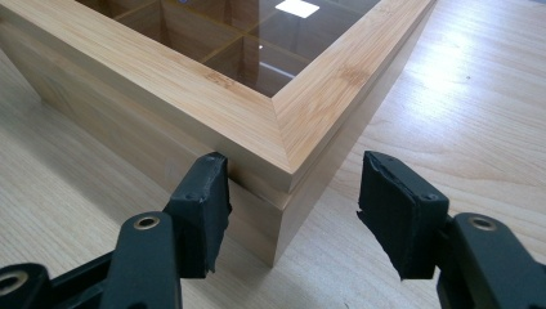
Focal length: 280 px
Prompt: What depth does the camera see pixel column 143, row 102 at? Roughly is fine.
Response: 99 millimeters

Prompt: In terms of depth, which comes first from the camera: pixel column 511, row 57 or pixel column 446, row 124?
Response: Pixel column 446, row 124

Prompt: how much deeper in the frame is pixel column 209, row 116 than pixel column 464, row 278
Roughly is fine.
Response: 27 millimeters

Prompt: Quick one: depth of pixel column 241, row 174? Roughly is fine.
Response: 91 millimeters

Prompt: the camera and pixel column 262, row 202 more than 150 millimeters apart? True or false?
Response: False

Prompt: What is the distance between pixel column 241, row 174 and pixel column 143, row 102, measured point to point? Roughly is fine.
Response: 44 millimeters

